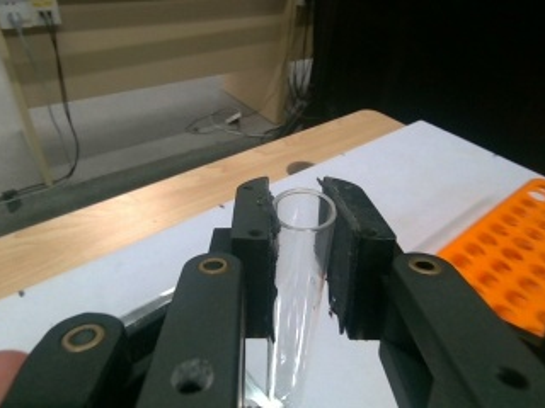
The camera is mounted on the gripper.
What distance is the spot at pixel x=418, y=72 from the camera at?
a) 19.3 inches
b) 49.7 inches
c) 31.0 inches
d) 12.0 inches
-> b) 49.7 inches
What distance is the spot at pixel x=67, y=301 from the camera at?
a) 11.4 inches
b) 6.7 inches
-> a) 11.4 inches
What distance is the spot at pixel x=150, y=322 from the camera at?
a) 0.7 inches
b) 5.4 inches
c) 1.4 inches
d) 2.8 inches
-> d) 2.8 inches
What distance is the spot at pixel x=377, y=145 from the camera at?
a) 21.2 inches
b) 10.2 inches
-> a) 21.2 inches
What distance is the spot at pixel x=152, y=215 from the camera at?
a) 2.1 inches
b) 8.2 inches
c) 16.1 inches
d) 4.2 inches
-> c) 16.1 inches
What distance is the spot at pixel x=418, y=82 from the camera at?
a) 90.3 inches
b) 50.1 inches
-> b) 50.1 inches
